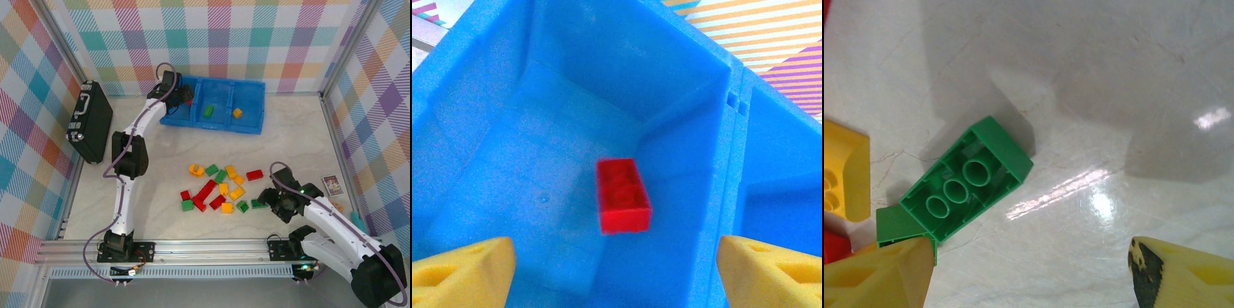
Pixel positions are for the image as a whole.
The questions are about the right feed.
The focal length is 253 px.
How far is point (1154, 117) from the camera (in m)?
0.10
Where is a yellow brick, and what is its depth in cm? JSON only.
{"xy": [843, 170], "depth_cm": 14.0}
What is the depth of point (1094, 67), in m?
0.10
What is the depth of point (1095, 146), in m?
0.11
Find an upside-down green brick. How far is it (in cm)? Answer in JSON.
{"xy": [965, 186], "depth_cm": 11.4}
